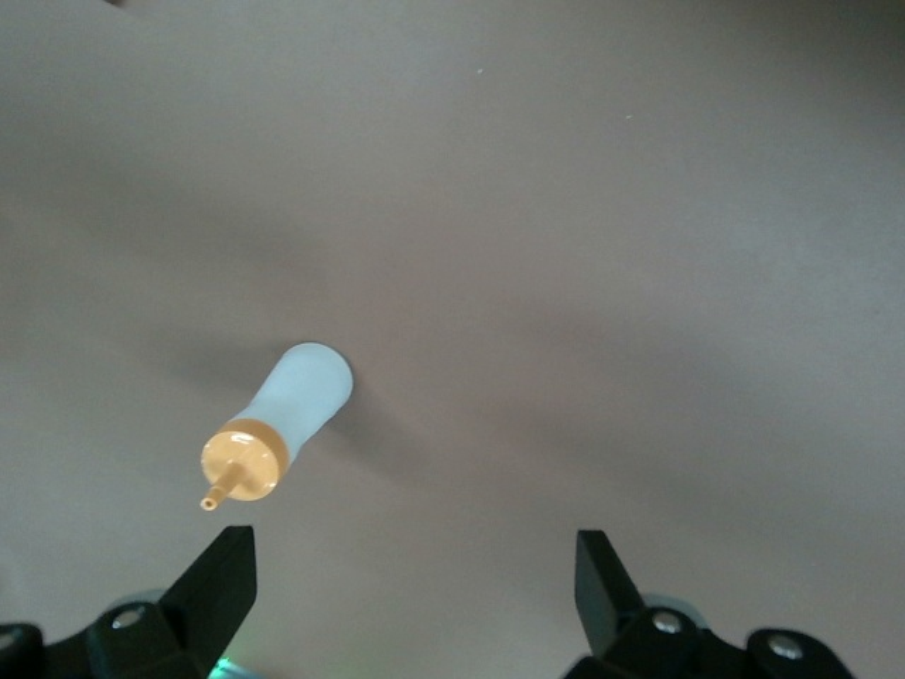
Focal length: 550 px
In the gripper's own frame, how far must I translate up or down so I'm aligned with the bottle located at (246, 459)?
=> 3.9 cm down
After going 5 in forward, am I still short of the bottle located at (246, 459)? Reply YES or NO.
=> YES
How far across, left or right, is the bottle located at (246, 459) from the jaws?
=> 12.5 cm to the left
